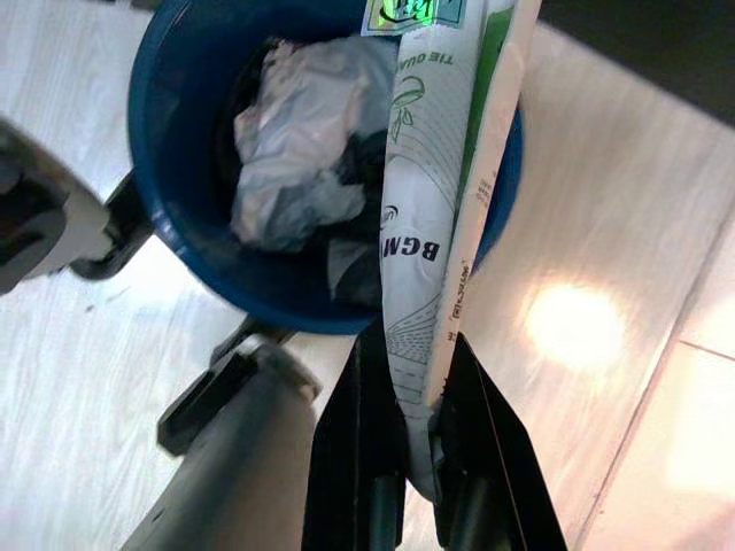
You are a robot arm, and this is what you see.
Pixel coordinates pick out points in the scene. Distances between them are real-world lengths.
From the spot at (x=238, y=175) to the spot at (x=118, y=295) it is 28 cm.
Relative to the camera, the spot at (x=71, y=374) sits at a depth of 61 cm.
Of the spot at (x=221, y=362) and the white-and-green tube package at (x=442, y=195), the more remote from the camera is the spot at (x=221, y=362).
